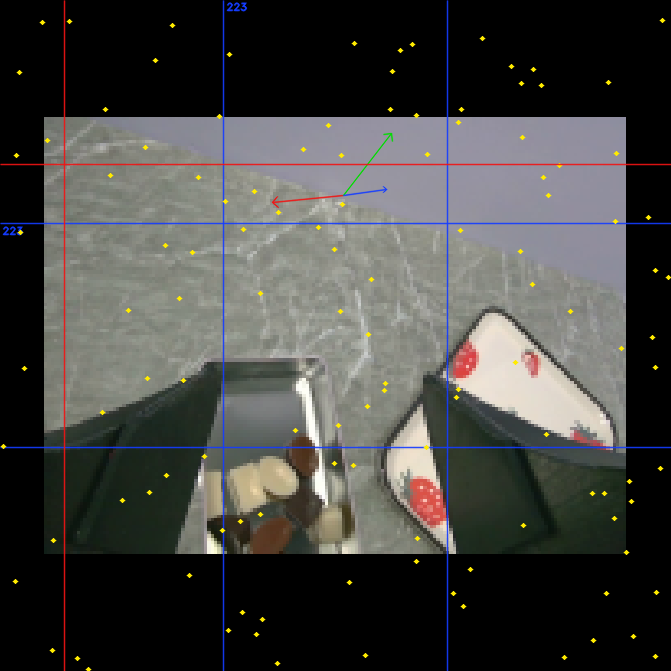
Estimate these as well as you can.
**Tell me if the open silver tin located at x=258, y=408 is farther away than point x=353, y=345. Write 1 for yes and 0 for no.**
0

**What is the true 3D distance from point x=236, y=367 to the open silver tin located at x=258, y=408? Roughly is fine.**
Approximately 2 inches.

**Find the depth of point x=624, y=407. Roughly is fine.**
Approximately 23 inches.

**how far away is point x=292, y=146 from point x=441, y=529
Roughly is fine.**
Approximately 19 inches.

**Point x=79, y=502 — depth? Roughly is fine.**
Approximately 3 inches.

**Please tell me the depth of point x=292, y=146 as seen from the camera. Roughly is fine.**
Approximately 19 inches.

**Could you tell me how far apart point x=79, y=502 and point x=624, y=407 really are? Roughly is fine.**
Approximately 29 inches.

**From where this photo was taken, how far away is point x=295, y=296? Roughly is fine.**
Approximately 17 inches.

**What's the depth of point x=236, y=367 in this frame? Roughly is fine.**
Approximately 13 inches.

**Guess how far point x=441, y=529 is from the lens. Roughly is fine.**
Approximately 14 inches.

